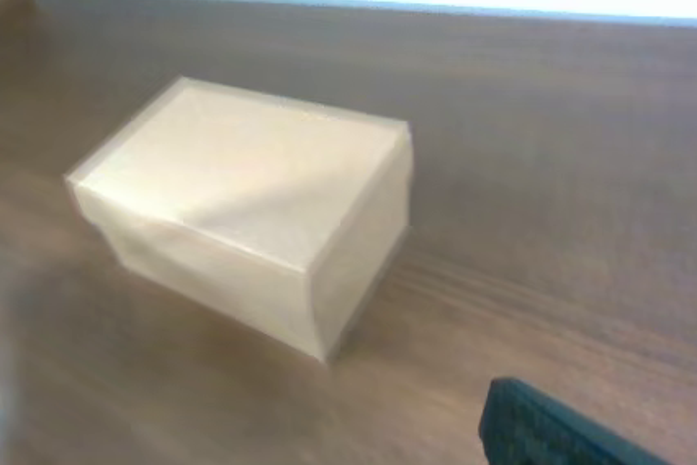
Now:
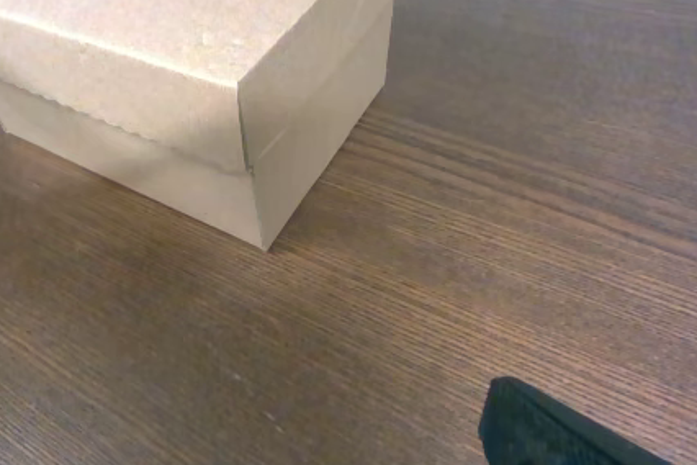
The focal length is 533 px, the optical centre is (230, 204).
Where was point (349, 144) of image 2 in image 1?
[379, 276]
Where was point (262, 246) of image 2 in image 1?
[320, 358]
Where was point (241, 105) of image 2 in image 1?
[306, 281]
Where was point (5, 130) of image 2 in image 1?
[123, 265]
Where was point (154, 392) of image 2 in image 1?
out of view
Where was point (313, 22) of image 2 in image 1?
[350, 217]
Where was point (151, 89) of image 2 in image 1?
[247, 264]
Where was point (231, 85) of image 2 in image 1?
[300, 270]
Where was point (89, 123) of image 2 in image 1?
[194, 271]
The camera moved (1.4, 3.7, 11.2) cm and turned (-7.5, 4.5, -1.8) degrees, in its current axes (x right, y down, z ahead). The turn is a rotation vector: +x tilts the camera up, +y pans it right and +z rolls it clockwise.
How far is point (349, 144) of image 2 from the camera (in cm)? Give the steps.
Match in image 1: (379, 276)
Lens distortion: small
Corrected for the turn = (379, 276) rotated by (7.5, -4.5, 1.8) degrees = (332, 209)
Disparity in y = 209 - 144 = 65 px
Pixels from centre = 209 - 204 = 5 px
Depth = (focal length * move down - pixels from centre * move ahead) / disparity = (533 * 3.7 - 5 * 11.2) / 65 = (1972.1 - 56) / 65 = 1916.1 / 65 = 29.5 cm
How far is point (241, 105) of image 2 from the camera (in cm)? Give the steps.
Match in image 1: (306, 281)
Lens distortion: small
Corrected for the turn = (306, 281) rotated by (7.5, -4.5, 1.8) degrees = (262, 212)
Disparity in y = 212 - 105 = 107 px
Pixels from centre = 212 - 204 = 8 px
Depth = (focal length * move down - pixels from centre * move ahead) / disparity = (533 * 3.7 - 8 * 11.2) / 107 = (1972.1 - 89.6) / 107 = 1882.5 / 107 = 17.6 cm
